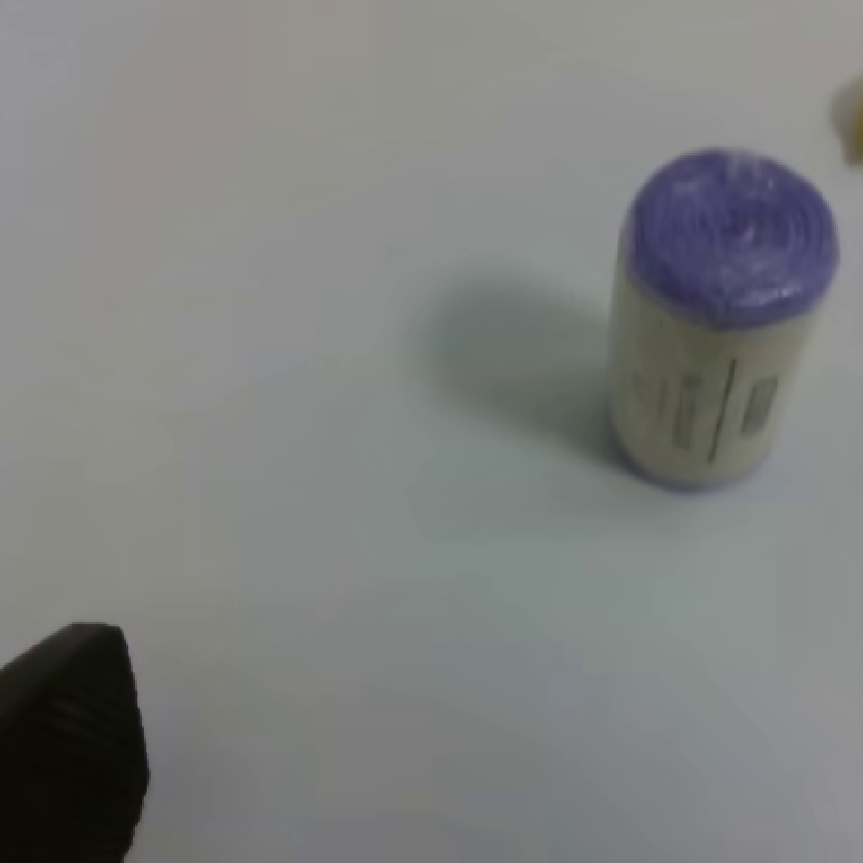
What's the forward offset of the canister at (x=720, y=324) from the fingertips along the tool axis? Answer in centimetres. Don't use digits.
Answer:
eighteen centimetres
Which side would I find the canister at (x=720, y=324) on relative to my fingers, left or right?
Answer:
right
